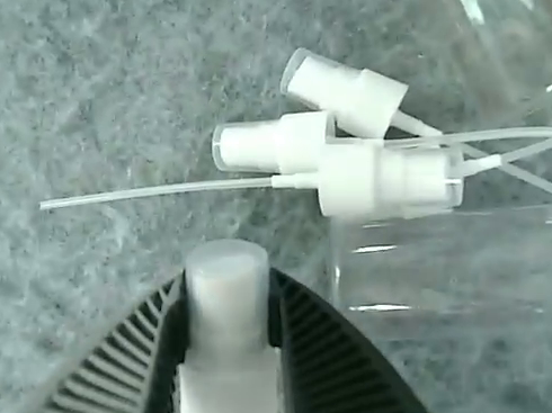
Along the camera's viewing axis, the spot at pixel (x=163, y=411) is 9.5cm out.
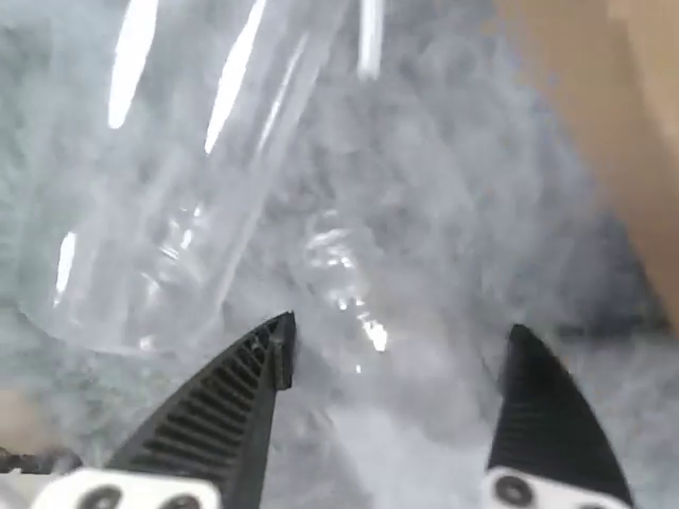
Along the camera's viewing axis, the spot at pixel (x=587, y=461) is 8.1cm out.
